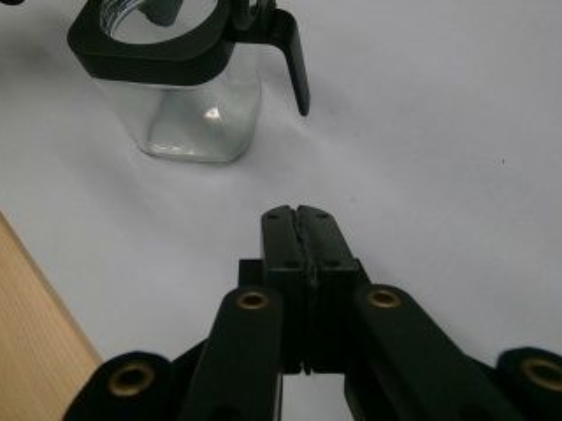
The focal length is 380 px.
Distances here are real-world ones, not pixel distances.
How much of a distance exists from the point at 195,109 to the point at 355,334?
0.650 feet

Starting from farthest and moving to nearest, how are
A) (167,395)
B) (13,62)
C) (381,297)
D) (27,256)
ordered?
(13,62)
(27,256)
(381,297)
(167,395)

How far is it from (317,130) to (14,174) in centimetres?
19.3

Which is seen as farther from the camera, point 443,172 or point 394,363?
point 443,172

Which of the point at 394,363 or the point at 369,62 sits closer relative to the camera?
the point at 394,363

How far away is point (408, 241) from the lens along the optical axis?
198mm

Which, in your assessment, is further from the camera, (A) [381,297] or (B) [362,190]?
(B) [362,190]

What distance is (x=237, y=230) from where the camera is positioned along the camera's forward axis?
20.6 centimetres

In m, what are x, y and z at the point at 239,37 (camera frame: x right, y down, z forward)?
(-0.018, -0.076, 0.167)

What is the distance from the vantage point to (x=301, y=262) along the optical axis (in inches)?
3.24

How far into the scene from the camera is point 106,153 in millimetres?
236

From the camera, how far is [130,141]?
0.785ft

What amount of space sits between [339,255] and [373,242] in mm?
119

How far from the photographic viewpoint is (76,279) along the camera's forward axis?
0.653ft

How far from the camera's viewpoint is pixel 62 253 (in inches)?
8.14

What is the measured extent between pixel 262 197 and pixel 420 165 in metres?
0.090

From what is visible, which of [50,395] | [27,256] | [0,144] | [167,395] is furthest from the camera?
[0,144]

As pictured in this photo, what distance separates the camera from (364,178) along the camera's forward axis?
21.6cm

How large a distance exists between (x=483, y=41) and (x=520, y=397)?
0.266 m

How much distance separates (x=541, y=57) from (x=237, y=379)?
286 millimetres

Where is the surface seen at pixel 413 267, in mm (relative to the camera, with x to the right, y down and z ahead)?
(65, 28, 192)

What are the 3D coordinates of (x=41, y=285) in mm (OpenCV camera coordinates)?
(-136, 42, 208)

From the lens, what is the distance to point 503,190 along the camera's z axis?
20.8cm
